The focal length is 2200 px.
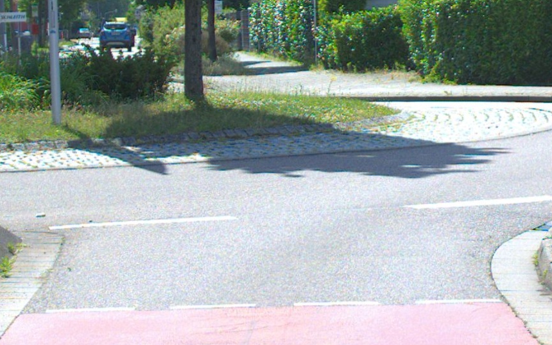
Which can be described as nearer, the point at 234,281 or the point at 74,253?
the point at 234,281

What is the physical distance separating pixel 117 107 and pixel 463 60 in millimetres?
22406

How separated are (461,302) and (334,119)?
1494 cm

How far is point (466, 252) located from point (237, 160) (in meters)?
7.93

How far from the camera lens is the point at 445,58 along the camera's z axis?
51914 mm

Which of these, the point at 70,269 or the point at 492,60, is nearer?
the point at 70,269

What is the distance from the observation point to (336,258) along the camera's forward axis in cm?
1517

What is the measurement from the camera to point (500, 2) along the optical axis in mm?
47339

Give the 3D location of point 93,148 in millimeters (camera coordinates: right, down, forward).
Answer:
(-2055, -264, 24808)

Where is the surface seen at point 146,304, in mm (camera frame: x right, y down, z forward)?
(-763, 768, 12994)

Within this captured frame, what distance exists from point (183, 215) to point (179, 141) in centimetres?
726

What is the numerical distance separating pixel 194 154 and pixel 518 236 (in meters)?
7.70

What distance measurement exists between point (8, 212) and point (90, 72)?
10648mm

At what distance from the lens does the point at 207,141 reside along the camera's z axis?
25.4m

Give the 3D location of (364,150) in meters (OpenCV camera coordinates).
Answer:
(0.98, -0.25, 24.31)

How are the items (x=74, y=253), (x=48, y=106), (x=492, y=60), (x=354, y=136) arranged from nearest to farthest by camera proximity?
(x=74, y=253) < (x=354, y=136) < (x=48, y=106) < (x=492, y=60)

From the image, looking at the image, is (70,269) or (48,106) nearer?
(70,269)

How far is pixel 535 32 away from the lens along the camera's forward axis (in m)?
46.4

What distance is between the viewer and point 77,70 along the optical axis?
26889 mm

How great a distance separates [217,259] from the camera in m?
15.3

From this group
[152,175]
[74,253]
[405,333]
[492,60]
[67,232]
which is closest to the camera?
[405,333]

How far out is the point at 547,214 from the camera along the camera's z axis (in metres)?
18.1

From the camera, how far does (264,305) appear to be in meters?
12.7
